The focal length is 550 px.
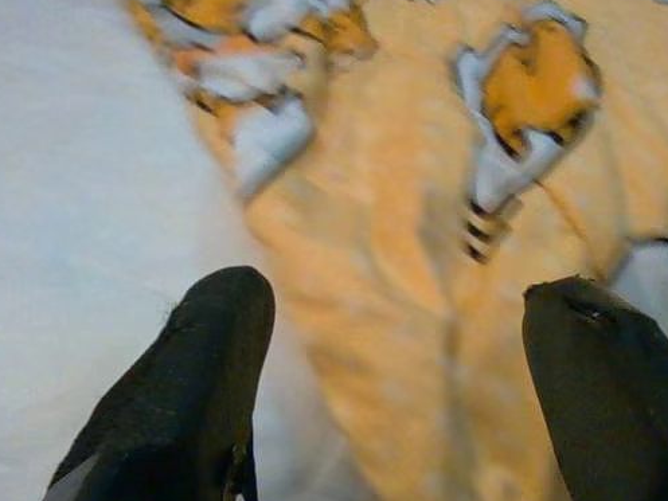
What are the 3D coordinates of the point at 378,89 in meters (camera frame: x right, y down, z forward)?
(0.033, -0.120, 0.407)

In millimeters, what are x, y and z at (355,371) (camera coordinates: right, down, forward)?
(10, 59, 264)

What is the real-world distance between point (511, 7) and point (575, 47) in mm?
100

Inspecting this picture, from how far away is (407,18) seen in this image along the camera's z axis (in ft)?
1.631

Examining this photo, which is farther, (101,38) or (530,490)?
(101,38)

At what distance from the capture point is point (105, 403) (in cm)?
6.8

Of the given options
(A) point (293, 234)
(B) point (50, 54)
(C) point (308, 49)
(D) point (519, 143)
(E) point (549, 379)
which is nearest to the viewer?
(E) point (549, 379)

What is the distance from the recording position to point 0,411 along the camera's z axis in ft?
0.932

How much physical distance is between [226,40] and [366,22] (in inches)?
5.08

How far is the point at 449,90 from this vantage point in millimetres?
398

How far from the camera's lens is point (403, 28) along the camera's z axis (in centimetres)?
48.4

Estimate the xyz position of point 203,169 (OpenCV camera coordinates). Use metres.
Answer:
(-0.092, -0.057, 0.392)

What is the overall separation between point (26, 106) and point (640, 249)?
1.644ft

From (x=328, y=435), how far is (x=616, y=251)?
7.70 inches

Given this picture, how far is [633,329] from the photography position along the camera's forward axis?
7.2cm

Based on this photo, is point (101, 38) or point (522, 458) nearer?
point (522, 458)

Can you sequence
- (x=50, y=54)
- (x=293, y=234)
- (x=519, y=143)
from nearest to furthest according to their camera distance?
(x=293, y=234) → (x=519, y=143) → (x=50, y=54)

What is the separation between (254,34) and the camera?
0.503 meters

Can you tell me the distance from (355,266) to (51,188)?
0.249 meters

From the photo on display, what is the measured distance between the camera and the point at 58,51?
0.560 meters

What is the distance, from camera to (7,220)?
380mm

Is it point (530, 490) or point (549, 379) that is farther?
point (530, 490)

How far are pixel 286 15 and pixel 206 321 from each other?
48.5 centimetres
